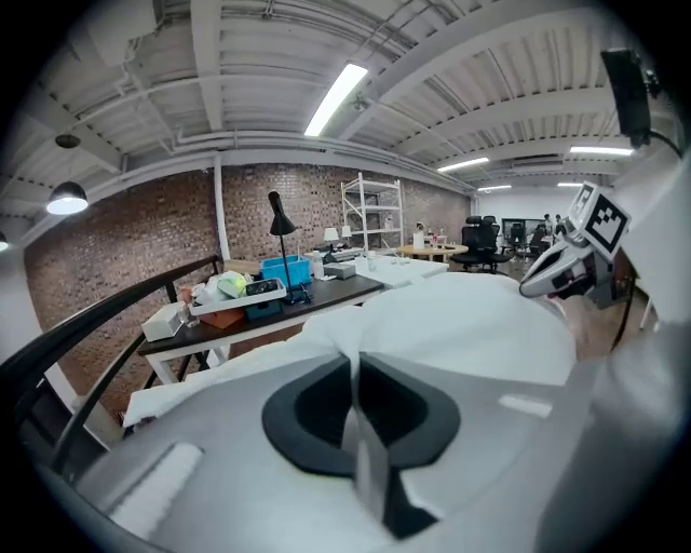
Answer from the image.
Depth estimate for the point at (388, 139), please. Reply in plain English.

Looks like 285 cm.

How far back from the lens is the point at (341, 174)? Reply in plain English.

Its depth is about 294 cm.

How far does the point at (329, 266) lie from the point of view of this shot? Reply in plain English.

111 cm or so.

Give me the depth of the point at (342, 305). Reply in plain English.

That's 76 cm.

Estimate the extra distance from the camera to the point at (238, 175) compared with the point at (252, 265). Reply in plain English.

The point at (238, 175) sits 113 cm further back.

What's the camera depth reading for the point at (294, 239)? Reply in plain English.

The camera is 270 cm from the point at (294, 239).

